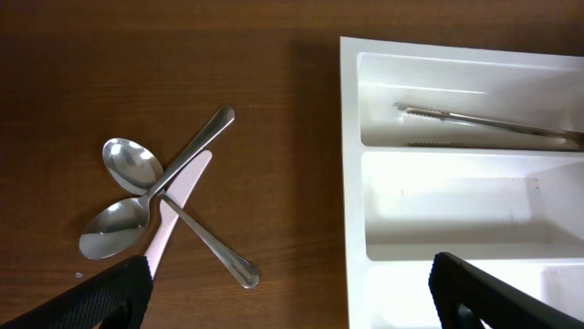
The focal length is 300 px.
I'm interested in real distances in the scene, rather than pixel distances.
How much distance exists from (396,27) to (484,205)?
0.766ft

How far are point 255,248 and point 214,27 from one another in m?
0.249

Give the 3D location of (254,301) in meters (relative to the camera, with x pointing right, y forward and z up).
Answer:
(-0.037, 0.279, -0.128)

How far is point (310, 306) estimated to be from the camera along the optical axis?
284 millimetres

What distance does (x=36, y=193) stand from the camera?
0.279 m

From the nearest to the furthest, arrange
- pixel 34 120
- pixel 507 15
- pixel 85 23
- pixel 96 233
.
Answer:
pixel 96 233 < pixel 34 120 < pixel 85 23 < pixel 507 15

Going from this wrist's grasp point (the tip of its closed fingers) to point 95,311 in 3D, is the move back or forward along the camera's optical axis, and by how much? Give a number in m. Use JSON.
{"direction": "back", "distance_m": 0.026}

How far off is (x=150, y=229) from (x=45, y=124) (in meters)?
0.153

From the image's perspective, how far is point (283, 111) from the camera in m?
0.324

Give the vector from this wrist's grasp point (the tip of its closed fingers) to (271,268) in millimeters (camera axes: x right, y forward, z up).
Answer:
(-20, 192, -66)

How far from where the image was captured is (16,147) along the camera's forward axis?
28.6cm

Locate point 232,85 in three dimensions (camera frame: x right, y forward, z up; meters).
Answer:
(-0.067, 0.325, 0.088)

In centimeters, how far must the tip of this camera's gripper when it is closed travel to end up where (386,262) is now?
18.8

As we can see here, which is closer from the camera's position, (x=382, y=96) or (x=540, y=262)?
(x=540, y=262)

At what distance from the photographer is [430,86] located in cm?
34.2

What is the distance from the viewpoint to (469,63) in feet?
1.000

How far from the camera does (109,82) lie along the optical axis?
0.311m

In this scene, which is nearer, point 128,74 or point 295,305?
point 295,305

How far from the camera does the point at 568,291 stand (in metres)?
0.306

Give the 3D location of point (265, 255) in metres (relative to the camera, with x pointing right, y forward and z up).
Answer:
(-0.026, 0.290, -0.088)

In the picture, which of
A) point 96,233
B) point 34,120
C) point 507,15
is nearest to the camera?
point 96,233

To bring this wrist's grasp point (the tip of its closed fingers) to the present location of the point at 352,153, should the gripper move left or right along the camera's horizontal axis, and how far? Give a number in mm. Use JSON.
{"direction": "right", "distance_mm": 55}

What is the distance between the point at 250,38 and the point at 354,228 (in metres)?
0.239

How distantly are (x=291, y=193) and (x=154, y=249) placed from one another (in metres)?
0.140

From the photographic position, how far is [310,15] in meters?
0.356

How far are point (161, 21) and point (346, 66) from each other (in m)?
0.217

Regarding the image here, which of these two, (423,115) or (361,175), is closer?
(361,175)
